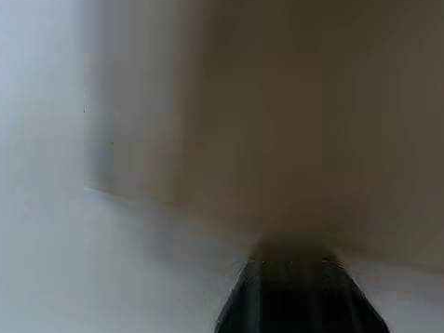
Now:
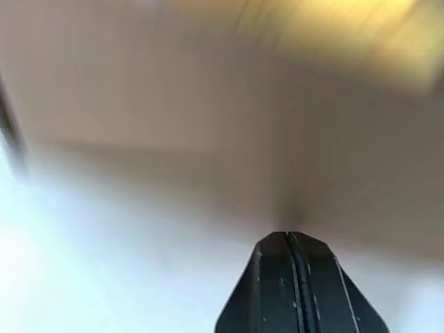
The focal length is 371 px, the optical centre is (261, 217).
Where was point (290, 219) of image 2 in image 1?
moved
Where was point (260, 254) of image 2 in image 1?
on the gripper
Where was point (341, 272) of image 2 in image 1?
on the gripper
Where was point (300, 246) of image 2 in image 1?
on the gripper
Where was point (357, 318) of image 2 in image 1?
on the gripper
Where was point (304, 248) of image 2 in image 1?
on the gripper
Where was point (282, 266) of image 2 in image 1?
on the gripper
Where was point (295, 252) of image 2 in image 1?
on the gripper
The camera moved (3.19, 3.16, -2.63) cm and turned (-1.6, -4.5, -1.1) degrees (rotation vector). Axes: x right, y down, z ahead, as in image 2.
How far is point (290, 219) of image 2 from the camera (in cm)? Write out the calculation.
Match in image 1: it moved, so can't triangulate
Estimated depth ≈ 9.6 cm
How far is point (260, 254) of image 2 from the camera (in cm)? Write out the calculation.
Match in image 1: it moves with the camera, so can't triangulate
Estimated depth ≈ 7.5 cm
